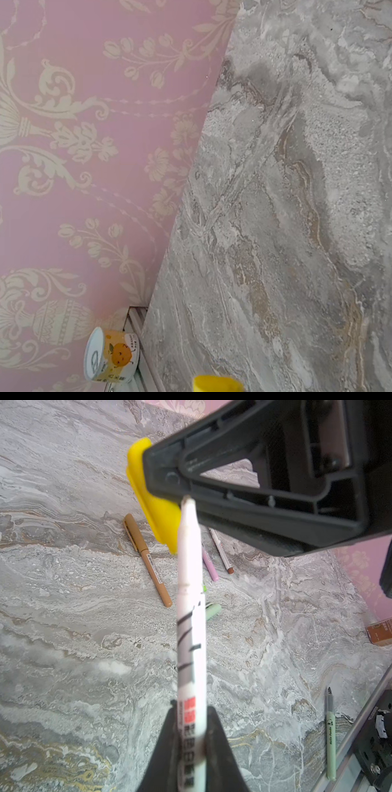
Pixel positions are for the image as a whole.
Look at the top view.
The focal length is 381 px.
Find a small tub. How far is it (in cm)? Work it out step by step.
Pixel: (110, 354)
Edges: (85, 351), (137, 361)
Apparent size = √((137 - 85)² + (361 - 351)²) = 53 px
Physical size ≈ 8.6 cm
Distance from the camera = focal length · physical size / apparent size = 381 · 8.6 / 53 = 61.8 cm
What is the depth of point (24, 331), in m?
0.611
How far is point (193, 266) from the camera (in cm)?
50.7
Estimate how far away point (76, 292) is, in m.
0.627
